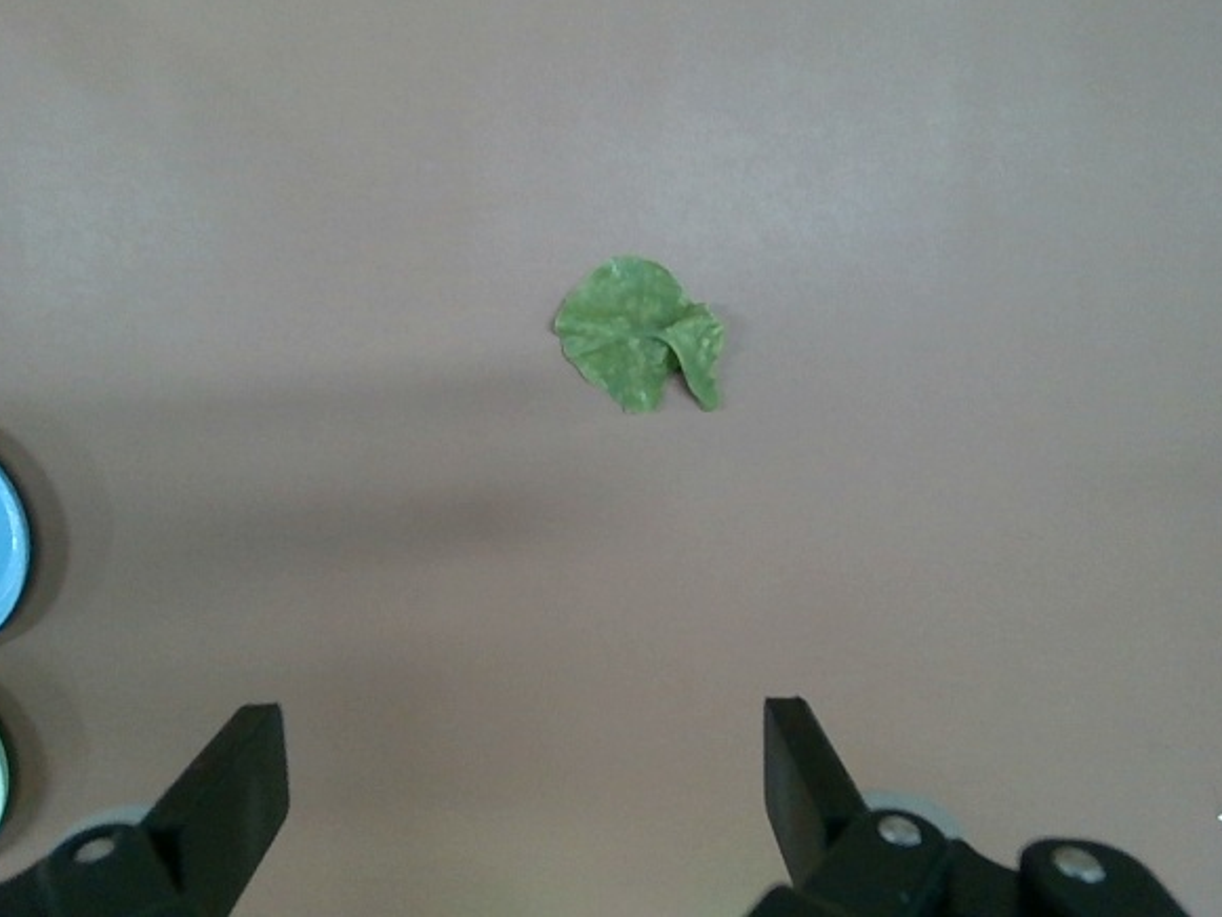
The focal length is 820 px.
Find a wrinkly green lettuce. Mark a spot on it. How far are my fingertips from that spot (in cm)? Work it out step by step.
Where the fingertips would meet: pixel (527, 711), depth ≈ 16.4 cm
Wrinkly green lettuce: pixel (640, 335), depth ≈ 58.1 cm
Forward = object depth - fingertip depth = 58.1 - 16.4 = 41.7 cm
Right of the fingertips ≈ 5.3 cm
Down from the fingertips ≈ -11.7 cm
Straight-line distance = √(forward² + right² + down²) = √(41.7² + 5.3² + (-11.7)²) = 43.6 cm
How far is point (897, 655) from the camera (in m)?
0.62
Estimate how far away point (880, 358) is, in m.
0.58
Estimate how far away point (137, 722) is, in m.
0.66
